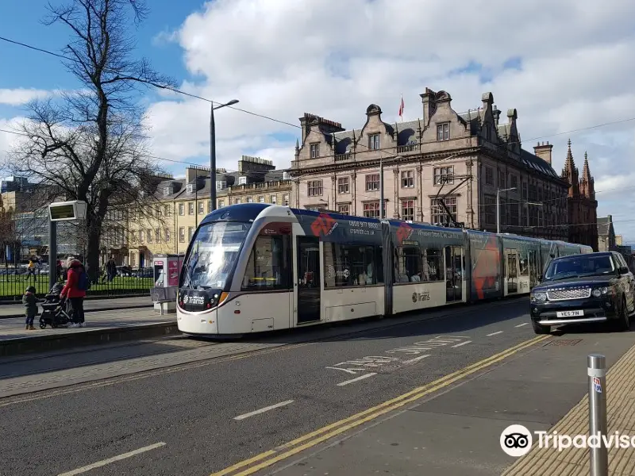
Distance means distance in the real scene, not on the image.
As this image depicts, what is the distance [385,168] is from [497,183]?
37.5ft

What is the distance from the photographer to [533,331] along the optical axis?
14574 mm

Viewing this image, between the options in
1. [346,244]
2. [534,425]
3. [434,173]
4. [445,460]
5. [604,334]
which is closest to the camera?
[445,460]

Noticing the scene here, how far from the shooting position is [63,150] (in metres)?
34.1

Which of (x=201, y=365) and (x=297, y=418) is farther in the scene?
(x=201, y=365)

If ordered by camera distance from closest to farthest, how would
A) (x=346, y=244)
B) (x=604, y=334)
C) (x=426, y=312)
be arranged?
(x=604, y=334) → (x=346, y=244) → (x=426, y=312)

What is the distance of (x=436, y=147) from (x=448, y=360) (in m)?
49.5

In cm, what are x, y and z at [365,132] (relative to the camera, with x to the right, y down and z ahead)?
(512, -1130, 6306)

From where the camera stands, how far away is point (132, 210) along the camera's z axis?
36.2 metres

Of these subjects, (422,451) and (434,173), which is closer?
(422,451)

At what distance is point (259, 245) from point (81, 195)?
2355cm

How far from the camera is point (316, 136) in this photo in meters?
66.2

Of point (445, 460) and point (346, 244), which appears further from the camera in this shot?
point (346, 244)

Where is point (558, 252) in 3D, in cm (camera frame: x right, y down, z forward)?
(1438, 88, 3525)

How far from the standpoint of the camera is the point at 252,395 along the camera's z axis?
26.0 ft

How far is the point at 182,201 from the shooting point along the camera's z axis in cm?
8000

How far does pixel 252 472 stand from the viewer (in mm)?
5000

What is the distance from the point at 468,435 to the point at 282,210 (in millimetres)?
9115

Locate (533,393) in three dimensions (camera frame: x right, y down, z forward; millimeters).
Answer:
(2826, 2027, 7716)

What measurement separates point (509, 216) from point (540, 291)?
172 feet

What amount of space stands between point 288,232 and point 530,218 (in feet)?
203

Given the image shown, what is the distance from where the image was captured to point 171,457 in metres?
5.43

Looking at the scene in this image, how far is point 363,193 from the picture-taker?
204ft
